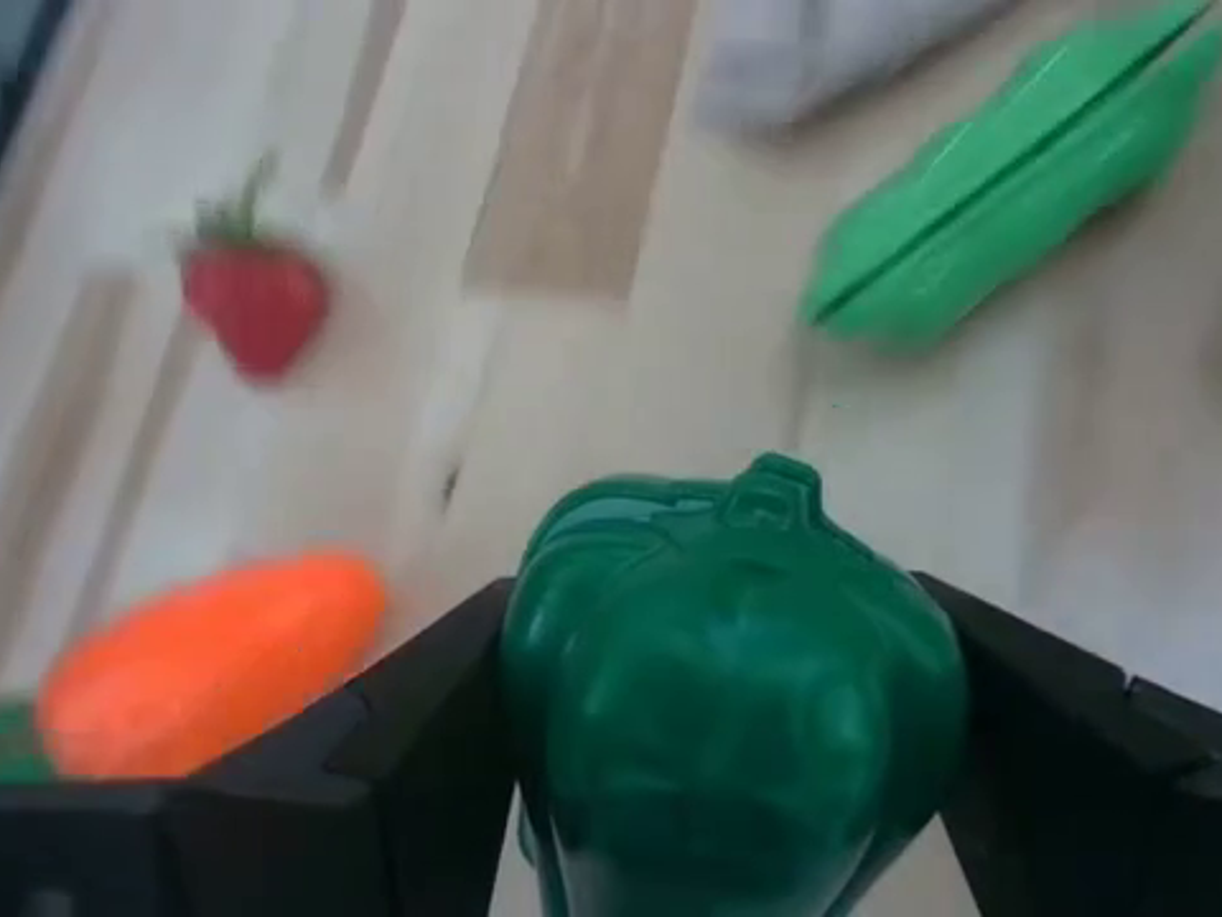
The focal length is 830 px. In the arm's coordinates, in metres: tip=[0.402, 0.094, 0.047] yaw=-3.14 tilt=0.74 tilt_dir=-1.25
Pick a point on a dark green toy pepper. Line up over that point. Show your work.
Dark green toy pepper: pixel (734, 689)
Where the gripper would land: (711, 603)
Offset right in the picture ≈ 0.009 m
Offset up in the picture ≈ -0.014 m
Picture right, in the arm's axes = (cos(yaw), sin(yaw)) = (cos(-3.14), sin(-3.14)) = (-1.000, -0.002)
Picture up, in the arm's axes = (-sin(yaw), cos(yaw)) = (0.002, -1.000)
Move = offset right · picture right + offset up · picture up = 0.009 · (-1.000, -0.002) + (-0.014) · (0.002, -1.000) = (-0.009, 0.014) m
Target = tip + move = (0.402, 0.094) + (-0.009, 0.014) = (0.393, 0.108) m
Distance to move = √((-0.009)² + 0.014²) = 0.017 m
Lined up before moving (within 0.02 m)? 0.017 < 0.02, so yes
